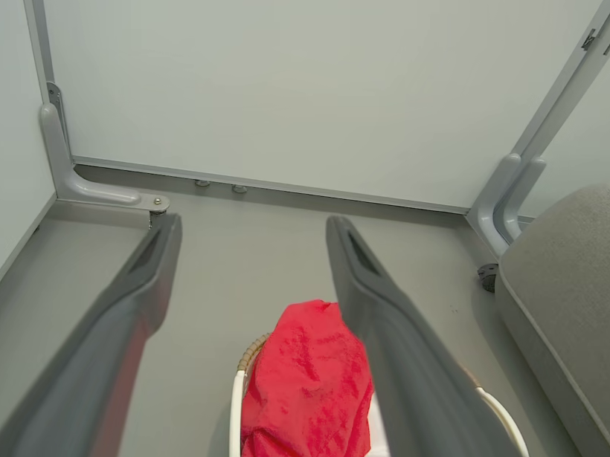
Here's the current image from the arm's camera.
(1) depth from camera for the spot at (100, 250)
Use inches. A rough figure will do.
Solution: Roughly 25 inches.
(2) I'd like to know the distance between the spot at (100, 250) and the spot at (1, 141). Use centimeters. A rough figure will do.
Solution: About 28 centimeters apart.
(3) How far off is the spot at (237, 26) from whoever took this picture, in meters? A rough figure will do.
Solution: Depth: 0.59 meters.
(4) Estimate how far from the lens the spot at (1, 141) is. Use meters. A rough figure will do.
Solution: About 0.41 meters.
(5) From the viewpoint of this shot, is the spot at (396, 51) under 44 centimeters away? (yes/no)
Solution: No.
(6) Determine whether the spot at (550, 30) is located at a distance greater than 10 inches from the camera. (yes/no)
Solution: Yes.
